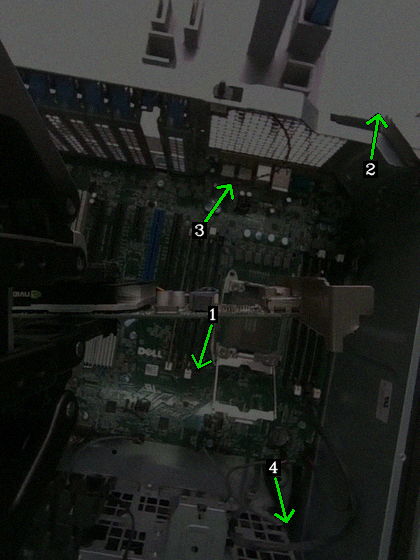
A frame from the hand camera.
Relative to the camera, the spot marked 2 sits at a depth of 24.1 centimetres.
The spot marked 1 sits 35.8 centimetres from the camera.
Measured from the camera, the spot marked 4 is 37.8 centimetres away.
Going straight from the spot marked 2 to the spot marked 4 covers 40.9 centimetres.
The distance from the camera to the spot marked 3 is 36.4 centimetres.
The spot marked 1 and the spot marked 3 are 19.4 centimetres apart.
